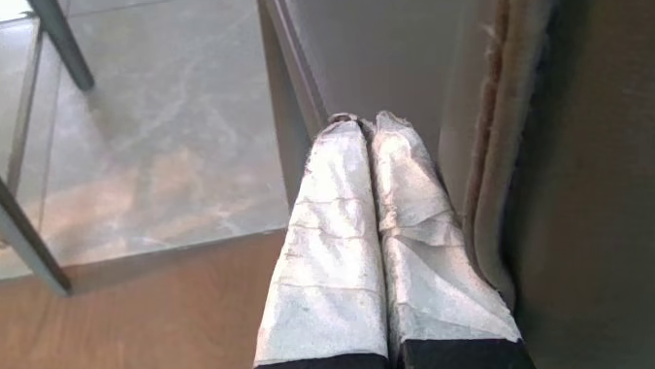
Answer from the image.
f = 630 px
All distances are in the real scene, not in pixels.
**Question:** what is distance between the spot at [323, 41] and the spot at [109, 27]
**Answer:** As the crow flies, the spot at [323, 41] to the spot at [109, 27] is 110.0 centimetres.

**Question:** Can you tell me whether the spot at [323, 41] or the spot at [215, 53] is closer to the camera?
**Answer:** Weighing the spot at [323, 41] against the spot at [215, 53] for camera distance, the nearer is the spot at [323, 41].

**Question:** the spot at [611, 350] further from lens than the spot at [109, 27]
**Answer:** Nope

